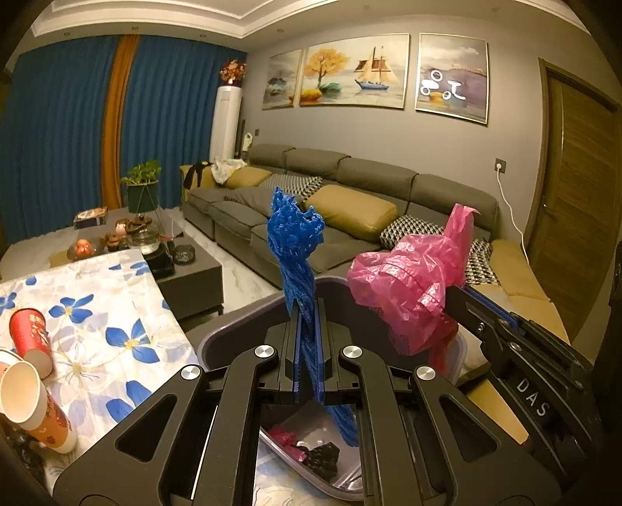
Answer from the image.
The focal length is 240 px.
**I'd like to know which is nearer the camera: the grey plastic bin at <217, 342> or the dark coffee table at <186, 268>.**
The grey plastic bin

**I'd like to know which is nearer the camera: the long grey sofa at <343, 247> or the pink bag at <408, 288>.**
The pink bag

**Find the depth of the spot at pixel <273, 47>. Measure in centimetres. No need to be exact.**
229 cm

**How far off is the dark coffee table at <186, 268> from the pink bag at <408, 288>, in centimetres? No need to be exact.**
91 cm

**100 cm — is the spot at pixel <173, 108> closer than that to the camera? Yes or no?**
No

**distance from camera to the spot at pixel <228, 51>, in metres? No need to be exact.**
2.40 m

